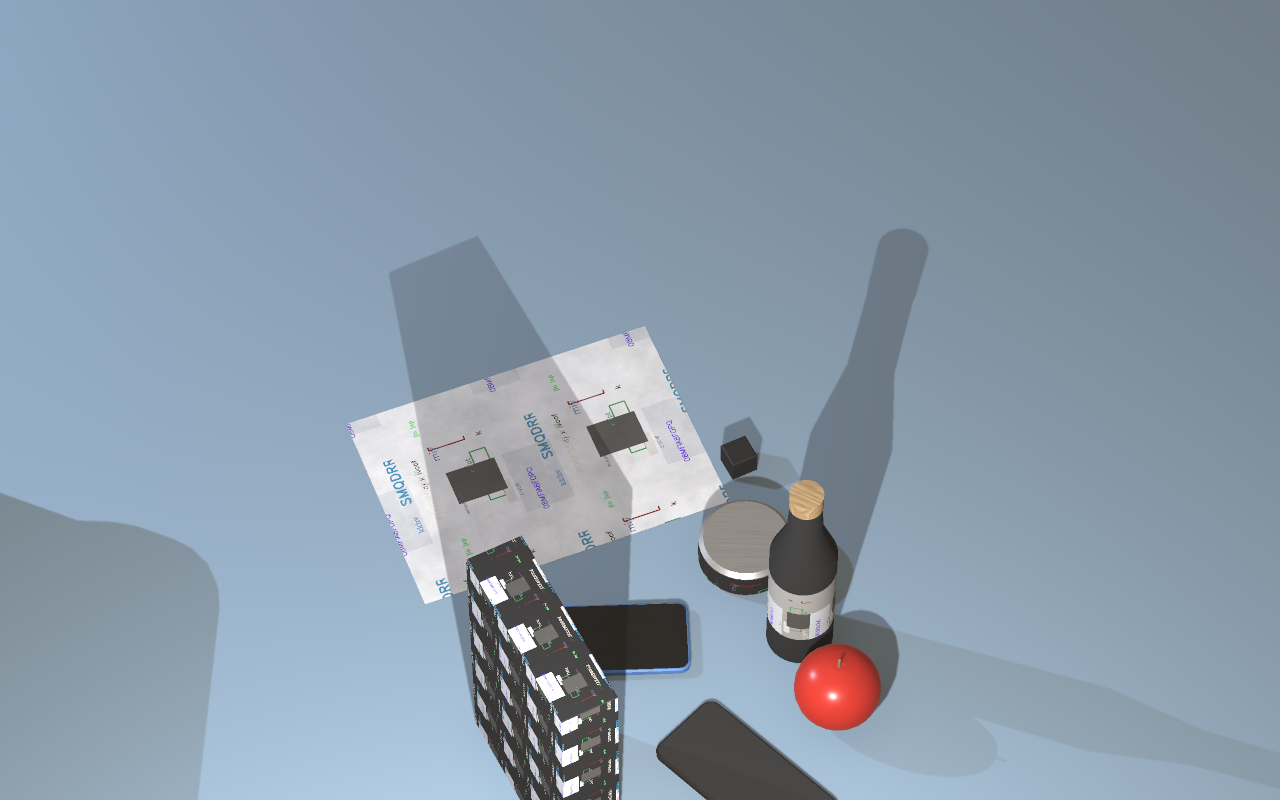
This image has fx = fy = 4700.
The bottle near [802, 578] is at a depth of 4.08 metres.
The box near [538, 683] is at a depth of 3.87 metres.
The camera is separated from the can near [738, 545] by 4.22 metres.
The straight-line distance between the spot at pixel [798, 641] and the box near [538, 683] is 0.37 metres.
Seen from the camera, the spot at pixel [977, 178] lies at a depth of 4.50 metres.
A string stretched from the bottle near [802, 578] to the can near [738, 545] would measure 0.16 metres.
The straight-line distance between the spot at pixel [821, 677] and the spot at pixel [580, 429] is 0.38 metres.
